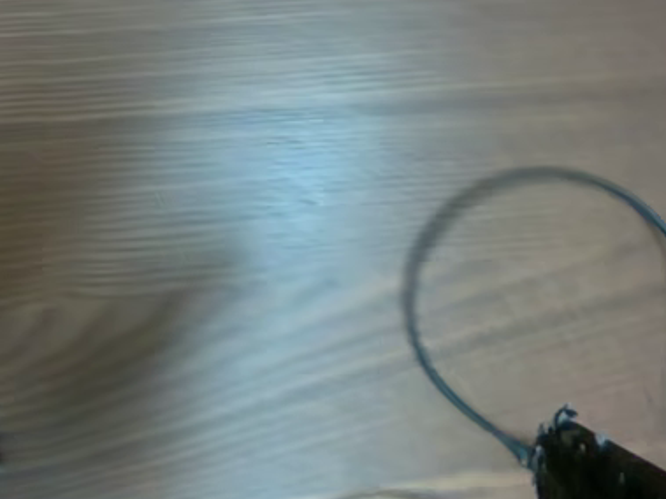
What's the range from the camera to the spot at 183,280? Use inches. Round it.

I'd estimate 11 inches.

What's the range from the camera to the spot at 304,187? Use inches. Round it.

I'd estimate 12 inches.

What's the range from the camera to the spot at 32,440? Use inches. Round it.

I'd estimate 11 inches.

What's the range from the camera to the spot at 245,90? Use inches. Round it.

I'd estimate 11 inches.

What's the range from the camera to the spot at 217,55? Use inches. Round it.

I'd estimate 11 inches.

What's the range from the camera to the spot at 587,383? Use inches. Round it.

I'd estimate 14 inches.

